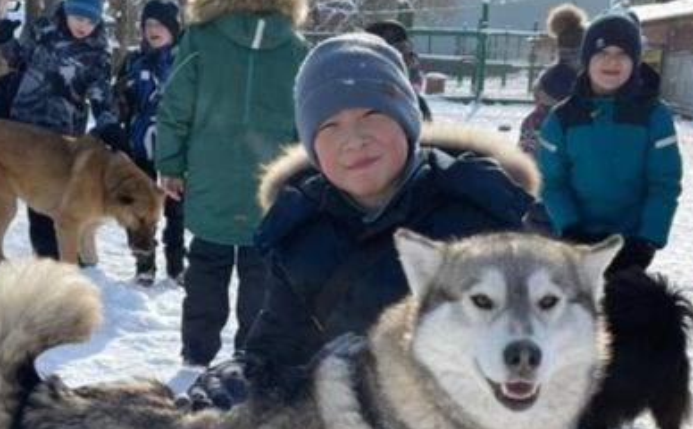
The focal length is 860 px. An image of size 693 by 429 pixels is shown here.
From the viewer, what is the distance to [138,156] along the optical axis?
21.1 ft

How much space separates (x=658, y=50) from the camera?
79.7 feet

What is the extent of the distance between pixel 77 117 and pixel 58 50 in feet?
2.60

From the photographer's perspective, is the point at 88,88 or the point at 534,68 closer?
the point at 88,88

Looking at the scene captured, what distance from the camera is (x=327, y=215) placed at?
2.36 metres

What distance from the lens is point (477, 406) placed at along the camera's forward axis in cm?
190

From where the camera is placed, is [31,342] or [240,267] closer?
[31,342]

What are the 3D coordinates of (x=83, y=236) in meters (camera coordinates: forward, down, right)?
(6.35, 0.17, -1.94)

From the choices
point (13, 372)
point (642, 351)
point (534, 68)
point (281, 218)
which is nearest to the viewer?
point (13, 372)

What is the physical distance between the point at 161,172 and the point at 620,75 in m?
2.39

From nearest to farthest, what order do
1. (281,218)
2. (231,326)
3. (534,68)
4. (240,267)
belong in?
1. (281,218)
2. (240,267)
3. (231,326)
4. (534,68)

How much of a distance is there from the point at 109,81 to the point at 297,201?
4328 millimetres

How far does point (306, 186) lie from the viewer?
7.91 feet

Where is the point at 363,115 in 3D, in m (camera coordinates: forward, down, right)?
(2.30, -0.26, 0.05)

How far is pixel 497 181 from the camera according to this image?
2314 mm

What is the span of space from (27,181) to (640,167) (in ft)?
13.8

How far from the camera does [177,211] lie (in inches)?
243

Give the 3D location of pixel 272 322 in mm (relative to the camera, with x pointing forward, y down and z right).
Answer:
(2411, 304, -209)

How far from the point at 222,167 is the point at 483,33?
18.9 m

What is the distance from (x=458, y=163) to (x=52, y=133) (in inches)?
183

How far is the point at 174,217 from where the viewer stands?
6250mm

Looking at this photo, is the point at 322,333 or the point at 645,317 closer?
the point at 322,333

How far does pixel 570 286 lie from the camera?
6.38 feet
